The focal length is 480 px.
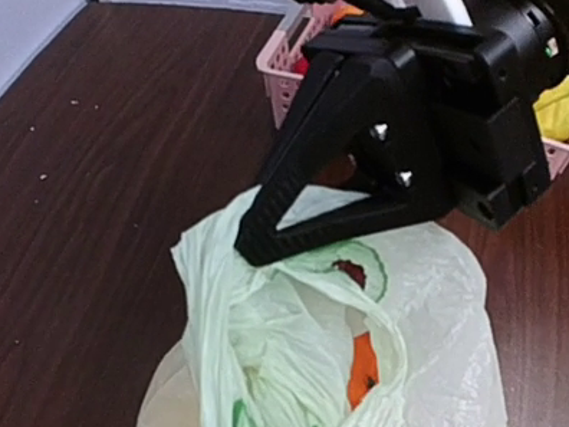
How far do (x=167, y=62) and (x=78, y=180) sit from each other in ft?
0.63

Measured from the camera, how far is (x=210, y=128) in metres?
0.49

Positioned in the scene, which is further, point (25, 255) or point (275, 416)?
point (25, 255)

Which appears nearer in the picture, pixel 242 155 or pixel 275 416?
pixel 275 416

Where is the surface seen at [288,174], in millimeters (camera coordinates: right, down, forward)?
(1, -13, 161)

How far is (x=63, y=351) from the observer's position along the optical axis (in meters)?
0.36

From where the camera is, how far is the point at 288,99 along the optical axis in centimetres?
43.4

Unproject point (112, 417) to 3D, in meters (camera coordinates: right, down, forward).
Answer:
(-0.129, 0.151, 0.324)

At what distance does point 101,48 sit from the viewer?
1.945 ft

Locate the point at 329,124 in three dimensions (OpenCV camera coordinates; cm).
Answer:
(1.4, -2.8, 15.2)

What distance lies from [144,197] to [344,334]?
0.32 m

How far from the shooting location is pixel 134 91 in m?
0.53

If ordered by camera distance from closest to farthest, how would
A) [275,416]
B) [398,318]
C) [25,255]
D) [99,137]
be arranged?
[275,416] → [398,318] → [25,255] → [99,137]

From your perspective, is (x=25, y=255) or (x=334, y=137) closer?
(x=334, y=137)

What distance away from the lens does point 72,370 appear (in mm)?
346

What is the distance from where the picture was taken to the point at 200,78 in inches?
21.08

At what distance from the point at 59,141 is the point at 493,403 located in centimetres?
48.7

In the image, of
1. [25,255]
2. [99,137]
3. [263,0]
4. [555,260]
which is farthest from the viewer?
[263,0]

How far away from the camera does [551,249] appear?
384 millimetres

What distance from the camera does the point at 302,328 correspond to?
163mm

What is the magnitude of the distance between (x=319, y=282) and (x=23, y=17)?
64.5 centimetres

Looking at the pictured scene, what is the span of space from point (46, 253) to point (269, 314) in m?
0.33

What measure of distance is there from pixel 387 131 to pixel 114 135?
0.40 metres
